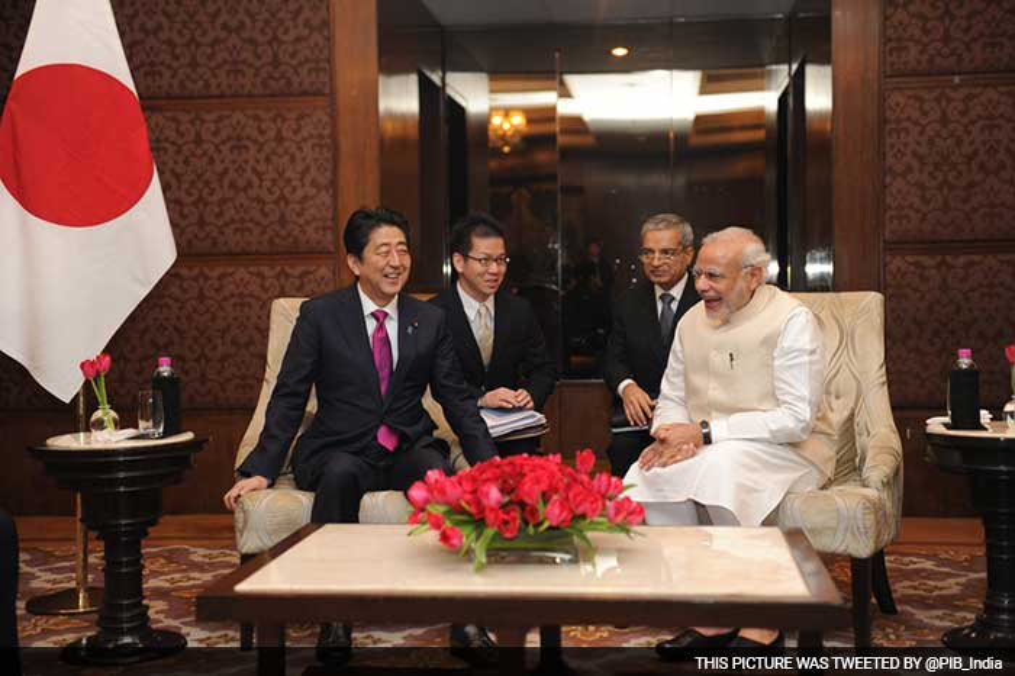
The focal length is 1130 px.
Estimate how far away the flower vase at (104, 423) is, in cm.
387.9
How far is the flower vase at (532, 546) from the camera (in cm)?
256.7
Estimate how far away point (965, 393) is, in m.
3.588
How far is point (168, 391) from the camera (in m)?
3.869
